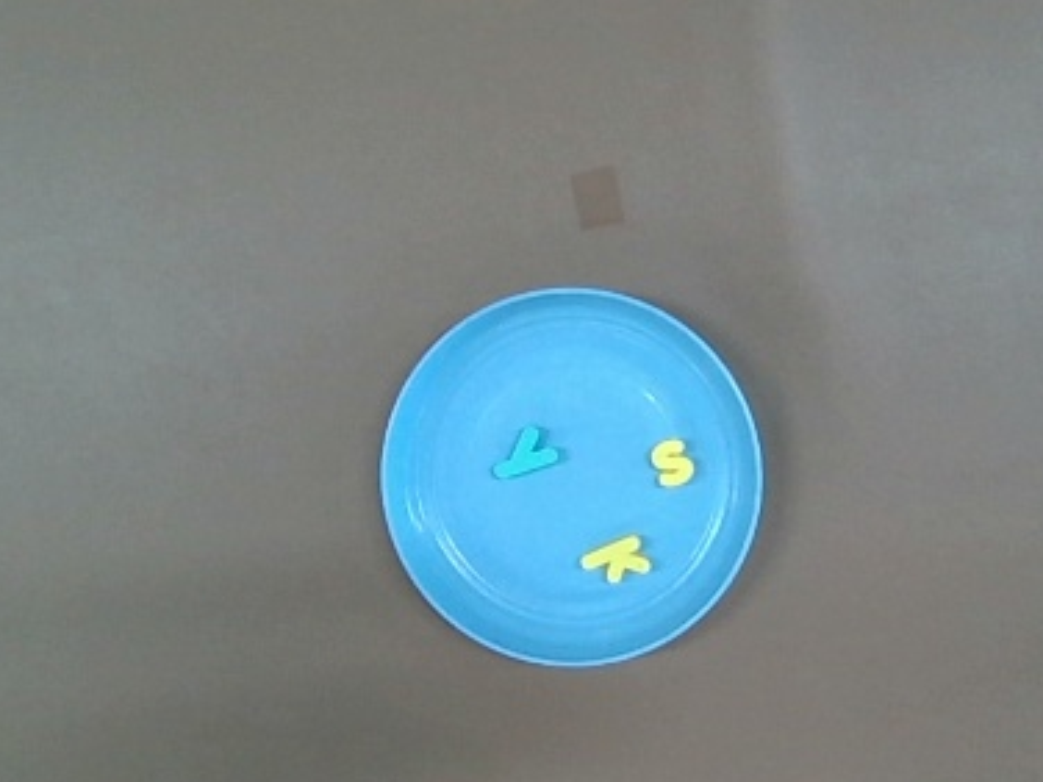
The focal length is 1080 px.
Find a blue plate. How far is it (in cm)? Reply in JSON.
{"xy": [572, 442], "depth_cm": 57.5}
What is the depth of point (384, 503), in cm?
58.4
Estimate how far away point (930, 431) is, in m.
0.575
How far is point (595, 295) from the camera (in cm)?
55.0
